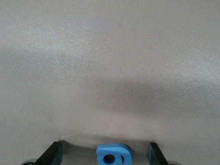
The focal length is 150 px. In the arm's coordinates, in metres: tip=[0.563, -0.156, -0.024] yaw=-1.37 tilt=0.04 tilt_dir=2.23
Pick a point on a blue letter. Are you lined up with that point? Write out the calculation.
Blue letter: at (114, 156)
Going straight down, the gripper lands at: (105, 150)
Error right in the picture ≈ 0.010 m
Error up in the picture ≈ 0.002 m
Picture right, in the arm's axes = (cos(yaw), sin(yaw)) = (cos(-1.37), sin(-1.37)) = (0.199, -0.980)
Picture up, in the arm's axes = (-sin(yaw), cos(yaw)) = (0.980, 0.199)
Move = error right * picture right + error up * picture up = 0.010 * (0.199, -0.980) + 0.002 * (0.980, 0.199) = (0.004, -0.009) m
New position = tip + move = (0.563, -0.156) + (0.004, -0.009) = (0.567, -0.165) m
Length of the move = sqrt(0.004^2 + (-0.009)^2) = 0.010 m
Lined up (within 0.02 m)? 0.010 < 0.02, so yes
